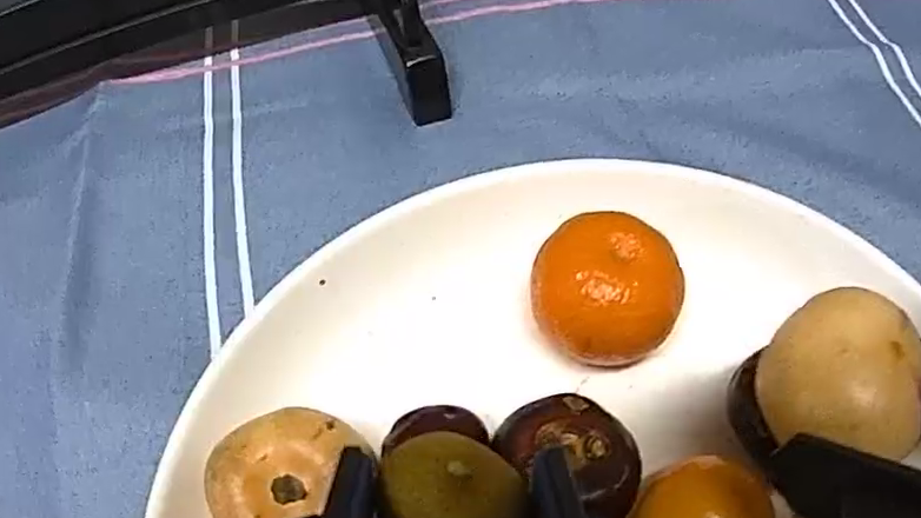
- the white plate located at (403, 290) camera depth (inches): 8.7
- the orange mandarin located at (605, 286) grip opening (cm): 4.5
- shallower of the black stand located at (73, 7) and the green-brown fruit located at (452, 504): green-brown fruit
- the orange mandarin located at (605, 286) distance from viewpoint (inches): 7.7
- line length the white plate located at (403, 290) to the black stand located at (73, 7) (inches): 8.0
